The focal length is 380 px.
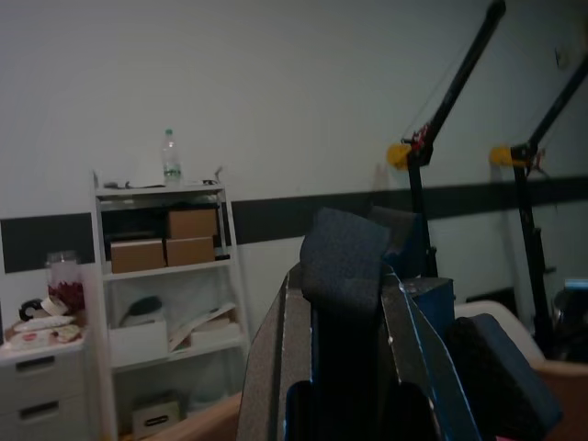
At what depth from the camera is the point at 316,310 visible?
78 mm

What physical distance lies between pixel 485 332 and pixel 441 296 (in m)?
0.019

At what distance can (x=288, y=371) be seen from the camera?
0.065m

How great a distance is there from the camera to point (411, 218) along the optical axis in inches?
5.51

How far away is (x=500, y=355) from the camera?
0.098 m

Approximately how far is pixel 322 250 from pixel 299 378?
0.086ft

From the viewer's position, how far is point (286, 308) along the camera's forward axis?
71 millimetres

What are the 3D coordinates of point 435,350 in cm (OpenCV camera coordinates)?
(2.7, 2.5, 7.1)

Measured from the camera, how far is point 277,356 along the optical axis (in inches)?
2.66

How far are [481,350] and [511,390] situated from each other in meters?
0.012

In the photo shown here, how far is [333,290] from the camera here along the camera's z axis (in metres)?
0.075

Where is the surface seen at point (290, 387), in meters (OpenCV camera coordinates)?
(-0.001, 0.029, 0.063)

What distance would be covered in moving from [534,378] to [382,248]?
59 mm

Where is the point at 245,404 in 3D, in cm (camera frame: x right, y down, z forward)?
(-0.9, 3.2, 6.4)

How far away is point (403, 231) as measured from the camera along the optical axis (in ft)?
0.415

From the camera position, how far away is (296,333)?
0.228ft

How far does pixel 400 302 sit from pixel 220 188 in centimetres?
153.0
